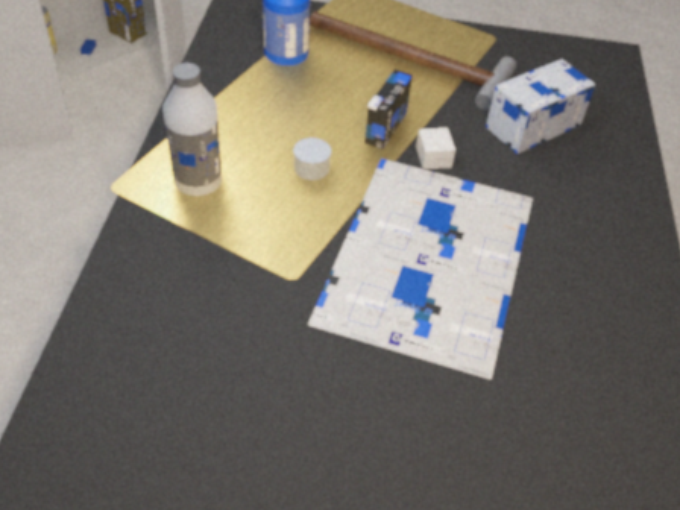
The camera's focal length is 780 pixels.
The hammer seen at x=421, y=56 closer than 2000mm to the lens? Yes
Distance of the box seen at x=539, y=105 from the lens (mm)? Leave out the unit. 1048
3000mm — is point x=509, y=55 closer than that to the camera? Yes
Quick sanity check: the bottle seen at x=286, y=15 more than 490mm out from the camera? Yes
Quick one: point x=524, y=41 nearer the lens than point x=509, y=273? No
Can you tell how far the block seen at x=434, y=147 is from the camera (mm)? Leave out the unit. 1045
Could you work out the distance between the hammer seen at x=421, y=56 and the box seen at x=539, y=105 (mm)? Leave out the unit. 233
